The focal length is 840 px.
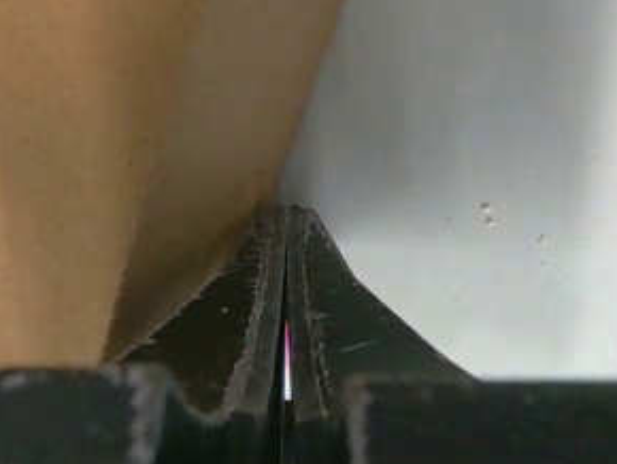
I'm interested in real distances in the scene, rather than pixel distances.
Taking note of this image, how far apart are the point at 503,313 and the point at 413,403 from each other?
0.393 feet

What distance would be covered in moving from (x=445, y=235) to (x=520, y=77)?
31 millimetres

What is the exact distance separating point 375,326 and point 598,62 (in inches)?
2.34

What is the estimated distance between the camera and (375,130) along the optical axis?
0.143 m

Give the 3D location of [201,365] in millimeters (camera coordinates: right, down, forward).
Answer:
(-11, 13, 84)

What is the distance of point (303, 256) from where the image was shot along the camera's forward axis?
4.78 inches

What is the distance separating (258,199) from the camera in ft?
0.497

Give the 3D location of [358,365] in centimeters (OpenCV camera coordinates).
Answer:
(0.5, 1.3, 8.5)

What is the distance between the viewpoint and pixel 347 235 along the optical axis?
155 millimetres

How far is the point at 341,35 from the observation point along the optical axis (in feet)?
0.451

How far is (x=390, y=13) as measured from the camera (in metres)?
0.133

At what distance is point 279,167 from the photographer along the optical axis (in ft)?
0.497

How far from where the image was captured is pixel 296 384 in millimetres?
81

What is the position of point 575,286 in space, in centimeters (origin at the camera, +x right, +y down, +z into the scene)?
(4.5, 0.9, 14.4)

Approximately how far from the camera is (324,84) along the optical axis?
0.143 metres
